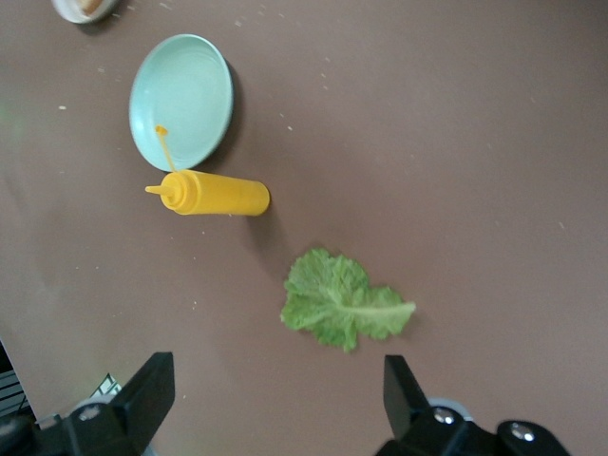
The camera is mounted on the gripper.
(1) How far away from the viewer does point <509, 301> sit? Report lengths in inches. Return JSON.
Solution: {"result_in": 15}
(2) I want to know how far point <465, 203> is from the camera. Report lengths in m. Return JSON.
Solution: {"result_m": 0.39}
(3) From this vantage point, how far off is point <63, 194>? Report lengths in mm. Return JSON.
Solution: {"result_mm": 705}
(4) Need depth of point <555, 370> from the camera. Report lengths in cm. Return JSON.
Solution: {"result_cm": 35}
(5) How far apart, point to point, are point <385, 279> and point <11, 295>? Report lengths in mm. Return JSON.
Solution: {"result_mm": 821}
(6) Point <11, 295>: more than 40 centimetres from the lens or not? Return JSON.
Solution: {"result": true}
